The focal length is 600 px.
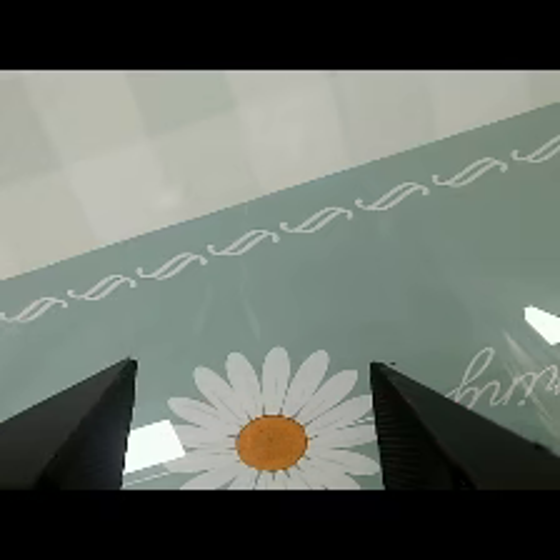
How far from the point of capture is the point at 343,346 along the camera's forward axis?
0.975 feet

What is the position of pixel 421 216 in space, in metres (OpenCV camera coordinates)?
(0.072, -0.033, 0.272)

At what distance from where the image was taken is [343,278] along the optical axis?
28.2cm

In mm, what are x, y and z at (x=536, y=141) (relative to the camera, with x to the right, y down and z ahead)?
(119, -64, 259)

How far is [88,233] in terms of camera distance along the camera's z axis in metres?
0.271

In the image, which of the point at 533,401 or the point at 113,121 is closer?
the point at 113,121

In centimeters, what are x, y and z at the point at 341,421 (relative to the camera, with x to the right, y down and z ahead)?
(4.2, 6.9, 31.6)

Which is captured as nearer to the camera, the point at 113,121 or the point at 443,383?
the point at 113,121

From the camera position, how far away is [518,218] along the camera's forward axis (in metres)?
0.273

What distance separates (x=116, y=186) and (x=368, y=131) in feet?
0.366

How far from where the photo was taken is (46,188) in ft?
0.857

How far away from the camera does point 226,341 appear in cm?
29.4

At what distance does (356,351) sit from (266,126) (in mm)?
118

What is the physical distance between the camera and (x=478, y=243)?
27.8cm

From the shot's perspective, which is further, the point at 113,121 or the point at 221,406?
the point at 221,406

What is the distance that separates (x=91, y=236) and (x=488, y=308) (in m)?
0.191

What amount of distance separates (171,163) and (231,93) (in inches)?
1.54

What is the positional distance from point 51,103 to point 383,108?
0.138m

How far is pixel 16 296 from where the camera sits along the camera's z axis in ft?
0.923

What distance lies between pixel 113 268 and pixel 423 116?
153 mm

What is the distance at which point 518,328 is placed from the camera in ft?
0.974
